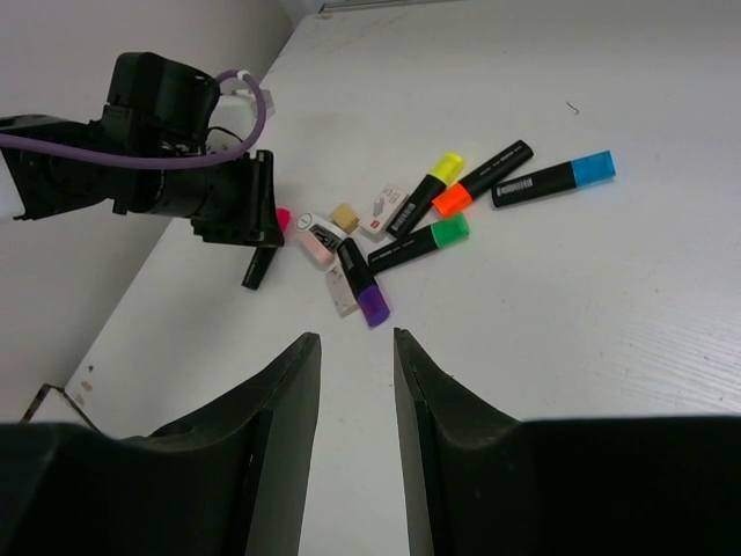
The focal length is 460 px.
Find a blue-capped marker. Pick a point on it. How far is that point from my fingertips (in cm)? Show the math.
Where the fingertips would meet: at (356, 340), depth ≈ 14.9 cm
Blue-capped marker: at (580, 173), depth ≈ 39.3 cm
Forward = object depth − fingertip depth = 39.3 − 14.9 = 24.4 cm
Right of the fingertips ≈ 18.5 cm
Down from the fingertips ≈ -11.3 cm
Straight-line distance = √(forward² + right² + down²) = √(24.4² + 18.5² + (-11.3)²) = 32.6 cm
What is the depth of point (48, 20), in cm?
56.8
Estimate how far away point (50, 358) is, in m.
0.655
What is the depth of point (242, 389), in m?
0.096
